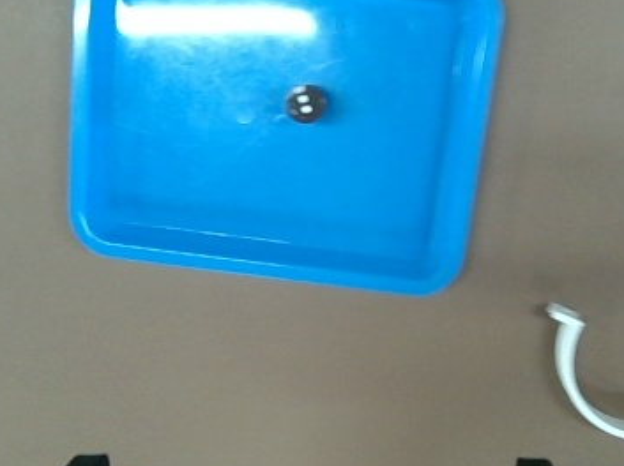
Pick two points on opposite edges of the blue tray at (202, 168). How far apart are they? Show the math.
Real span ≈ 33.2 cm
Edge pixels: (73, 87), (484, 136)
Span in the image = √((484 − 73)² + (136 − 87)²) = 414 px
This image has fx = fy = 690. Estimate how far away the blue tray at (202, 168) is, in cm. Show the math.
Depth = focal length × real span / span in the image = 690 × 33.2 / 414 = 55.3 cm
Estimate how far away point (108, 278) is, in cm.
61.2
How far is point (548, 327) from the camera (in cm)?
61.4
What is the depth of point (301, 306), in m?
0.61
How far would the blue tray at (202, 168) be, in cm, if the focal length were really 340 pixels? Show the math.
Depth = focal length × real span / span in the image = 340 × 33.2 / 414 = 27.3 cm
